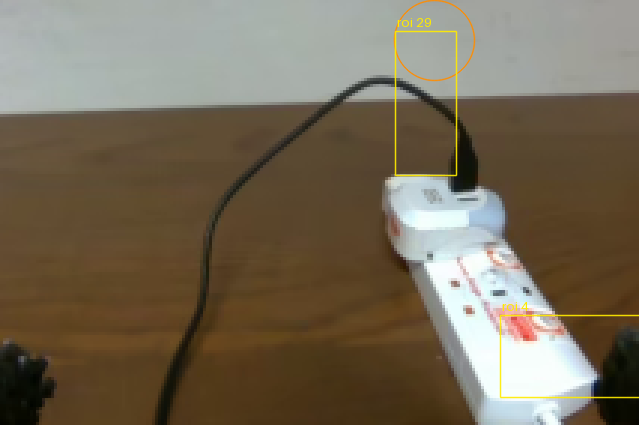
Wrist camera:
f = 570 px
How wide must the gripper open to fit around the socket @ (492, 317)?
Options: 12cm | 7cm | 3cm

7cm

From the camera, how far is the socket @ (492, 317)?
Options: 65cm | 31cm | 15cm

31cm

